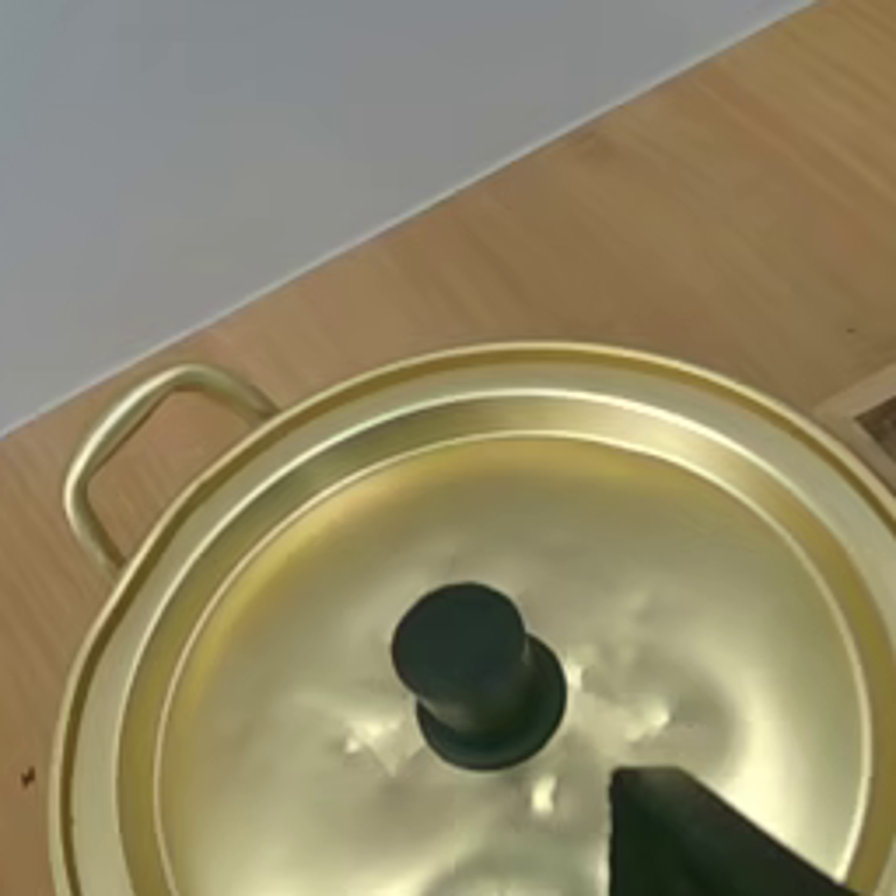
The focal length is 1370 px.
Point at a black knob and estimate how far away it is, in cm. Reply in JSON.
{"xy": [474, 666], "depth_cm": 22.8}
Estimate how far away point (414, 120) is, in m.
0.41
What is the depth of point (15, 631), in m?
0.38
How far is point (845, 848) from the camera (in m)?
0.22
